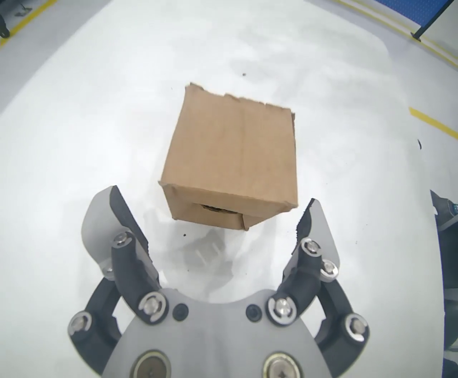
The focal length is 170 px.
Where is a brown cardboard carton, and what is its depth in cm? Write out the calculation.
Position in the image: (229, 172)
Endpoints: (169, 147), (296, 180)
Size in the image = sqrt((296 - 169)**2 + (180 - 147)**2) = 131 px
Physical size ~ 7.6 cm
Depth = focal length * physical size / size in the image = 170 * 7.6 / 131 = 9.9 cm
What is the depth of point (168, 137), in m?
0.194
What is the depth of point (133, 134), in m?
0.189
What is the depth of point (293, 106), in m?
0.243
